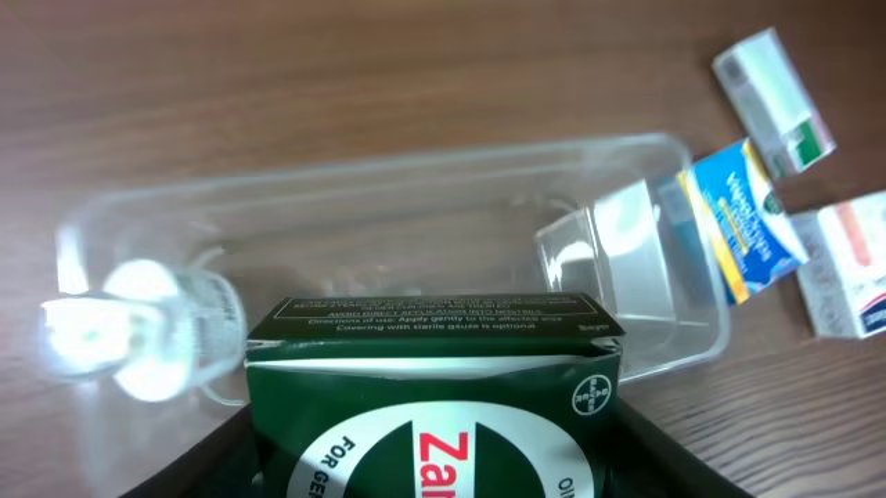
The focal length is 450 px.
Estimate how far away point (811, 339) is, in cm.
37.7
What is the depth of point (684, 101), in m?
0.38
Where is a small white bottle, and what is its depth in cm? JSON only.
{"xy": [132, 332], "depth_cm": 17.5}
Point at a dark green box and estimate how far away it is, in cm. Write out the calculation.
Pixel: (436, 401)
Opposite edges: (249, 402), (616, 394)
Size in pixels = √((616 − 249)² + (402 − 394)²) = 367 px
Physical size ≈ 6.0 cm
Distance from the camera = focal length × physical size ÷ size in pixels = 450 × 6.0 ÷ 367 = 7.4 cm
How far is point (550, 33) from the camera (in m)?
0.36
